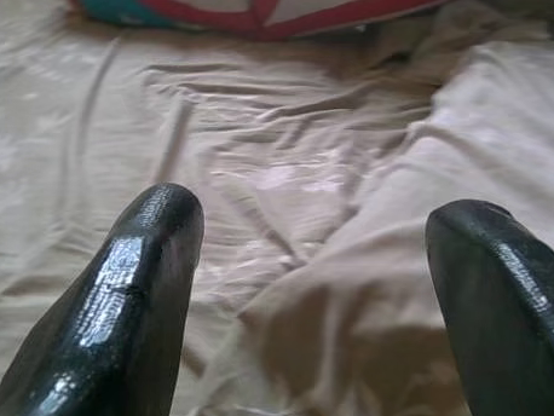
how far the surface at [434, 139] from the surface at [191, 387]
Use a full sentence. Measured point to point, the surface at [434, 139] and the surface at [191, 387] are 302 millimetres apart.
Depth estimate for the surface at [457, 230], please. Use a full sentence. In this image, the depth of the surface at [457, 230] is roughly 90 millimetres.
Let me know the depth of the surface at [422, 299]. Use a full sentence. The surface at [422, 299] has a depth from the camera of 296 millimetres.
